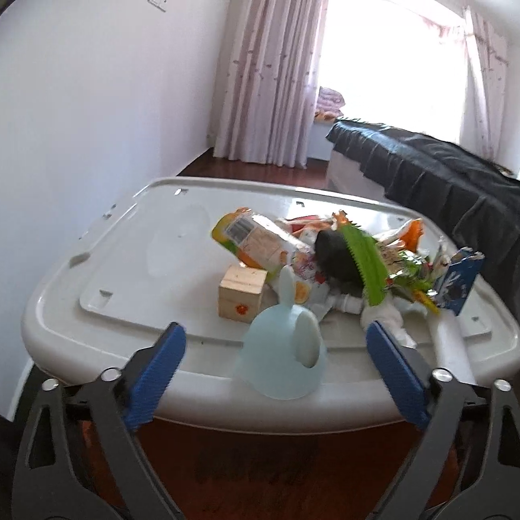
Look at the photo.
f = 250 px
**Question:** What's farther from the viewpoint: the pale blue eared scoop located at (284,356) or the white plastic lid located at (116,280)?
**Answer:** the white plastic lid

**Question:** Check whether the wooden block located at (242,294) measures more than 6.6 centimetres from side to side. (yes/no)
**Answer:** no

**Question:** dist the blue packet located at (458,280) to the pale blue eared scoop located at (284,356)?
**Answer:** about 22.0 centimetres

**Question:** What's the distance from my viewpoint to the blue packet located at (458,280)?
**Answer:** about 22.5 centimetres

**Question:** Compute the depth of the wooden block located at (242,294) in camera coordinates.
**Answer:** about 19.6 centimetres

